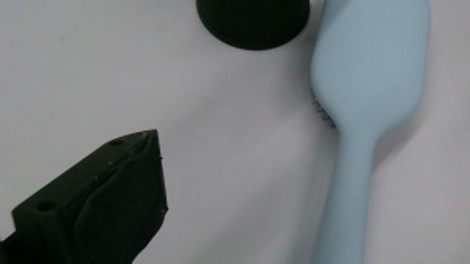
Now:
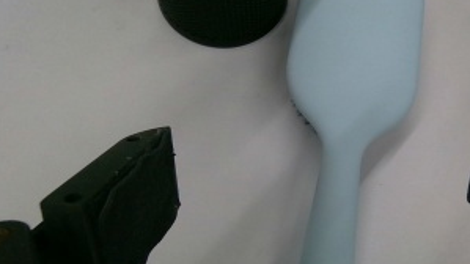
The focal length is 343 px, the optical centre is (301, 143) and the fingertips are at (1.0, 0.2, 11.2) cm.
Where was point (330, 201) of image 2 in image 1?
[346, 184]
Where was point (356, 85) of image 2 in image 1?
[371, 83]
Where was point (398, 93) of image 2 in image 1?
[407, 92]
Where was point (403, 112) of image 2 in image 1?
[411, 109]
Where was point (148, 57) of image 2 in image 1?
[185, 55]
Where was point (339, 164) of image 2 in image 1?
[354, 151]
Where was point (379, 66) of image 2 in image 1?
[392, 68]
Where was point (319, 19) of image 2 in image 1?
[342, 27]
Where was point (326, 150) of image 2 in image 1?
[343, 139]
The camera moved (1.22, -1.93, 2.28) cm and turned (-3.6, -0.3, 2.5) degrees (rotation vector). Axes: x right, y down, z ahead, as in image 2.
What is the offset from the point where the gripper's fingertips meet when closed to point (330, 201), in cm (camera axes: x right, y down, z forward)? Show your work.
Same point in image 1: (346, 184)
Lens distortion: small
Without the rotation = (346, 184) rotated by (3.6, 0.3, -2.5) degrees = (349, 160)
Shift in y = 160 - 201 = -41 px
Pixels from centre = 160 - 143 = 17 px
Depth = (focal length · move down - pixels from centre · move ahead) / shift = (343 · (-1.93) - 17 · 2.28) / (-41) = (-661.99 - 38.76) / (-41) = -700.75 / (-41) = 17.1 cm
Right of the camera = (x - centre x) · depth / focal length = (330 - 301) · 17.1 / 343 = 1.4 cm
Down from the camera = (y - centre y) · depth / focal length = (201 - 143) · 17.1 / 343 = 2.9 cm
Offset = (right, down, depth) - fingertips = (1.4, 2.9, 17.1) - (1.0, 0.2, 11.2) = (0.4, 2.7, 5.9) cm
Would the fingertips close on that exact spot? no
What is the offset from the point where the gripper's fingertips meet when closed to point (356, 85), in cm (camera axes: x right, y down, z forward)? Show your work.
Same point in image 1: (371, 83)
Lens distortion: small
Without the rotation = (371, 83) rotated by (3.6, 0.3, -2.5) degrees = (371, 57)
Shift in y = 57 - 85 = -28 px
Pixels from centre = 57 - 143 = -86 px
Depth = (focal length · move down - pixels from centre · move ahead) / shift = (343 · (-1.93) - (-86) · 2.28) / (-28) = (-661.99 - (-196.08)) / (-28) = -465.91 / (-28) = 16.6 cm
Right of the camera = (x - centre x) · depth / focal length = (356 - 301) · 16.6 / 343 = 2.7 cm
Down from the camera = (y - centre y) · depth / focal length = (85 - 143) · 16.6 / 343 = -2.8 cm
Offset = (right, down, depth) - fingertips = (2.7, -2.8, 16.6) - (1.0, 0.2, 11.2) = (1.7, -3.0, 5.4) cm
Would the fingertips close on that exact spot? no
